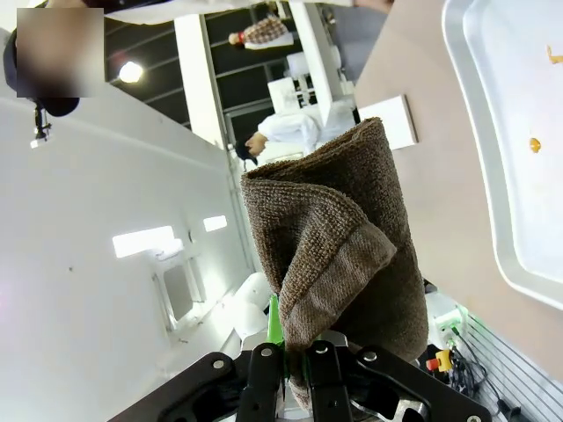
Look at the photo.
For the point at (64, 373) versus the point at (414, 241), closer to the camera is the point at (414, 241).
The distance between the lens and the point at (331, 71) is 1.79 m.
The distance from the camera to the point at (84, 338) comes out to 1.73 m.
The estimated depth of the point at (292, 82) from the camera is 5.19 m.
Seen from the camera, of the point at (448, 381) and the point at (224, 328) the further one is the point at (224, 328).
